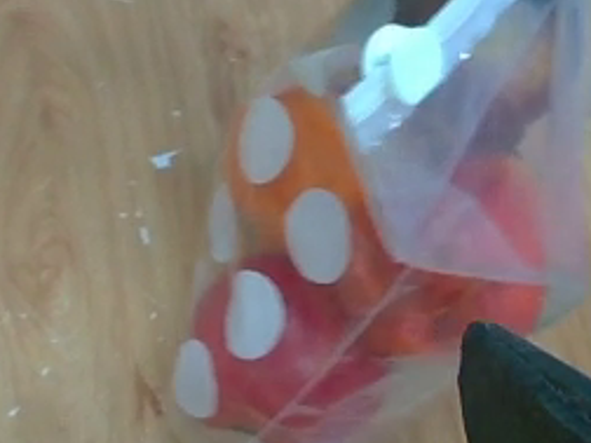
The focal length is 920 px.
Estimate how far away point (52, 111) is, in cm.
42.4
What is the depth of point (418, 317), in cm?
22.7
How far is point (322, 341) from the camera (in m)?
0.24
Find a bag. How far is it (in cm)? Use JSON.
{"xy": [402, 195], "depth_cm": 20.1}
